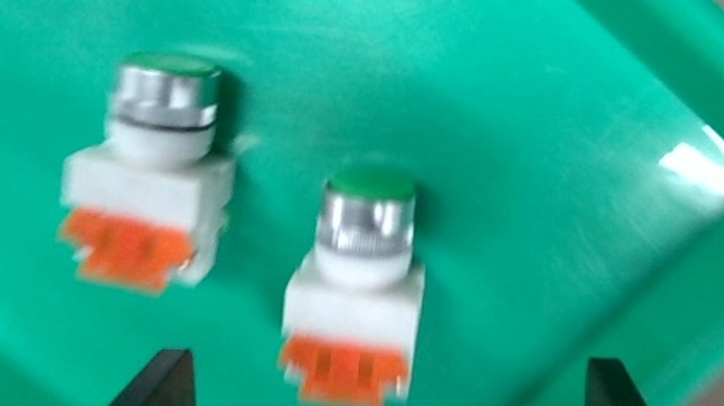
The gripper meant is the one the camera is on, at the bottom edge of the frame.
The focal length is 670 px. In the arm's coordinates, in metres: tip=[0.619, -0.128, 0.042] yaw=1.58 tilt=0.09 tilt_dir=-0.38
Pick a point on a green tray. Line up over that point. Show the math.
Green tray: at (599, 69)
Going straight down, the gripper lands at: (398, 354)
Offset right in the image ~ 0.059 m
Offset up in the image ~ 0.076 m
Image right, in the arm's axes = (cos(yaw), sin(yaw)) = (cos(1.58), sin(1.58)) = (-0.009, 1.000)
Image up, in the arm's axes = (-sin(yaw), cos(yaw)) = (-1.000, -0.009)
Move = offset right * image right + offset up * image up = 0.059 * (-0.009, 1.000) + 0.076 * (-1.000, -0.009) = (-0.077, 0.058) m
Goal = tip + move = (0.619, -0.128) + (-0.077, 0.058) = (0.542, -0.070) m
Length of the move = sqrt((-0.077)**2 + 0.058**2) = 0.096 m
Lined up before moving (within 0.02 m)? 0.096 >= 0.02, so no
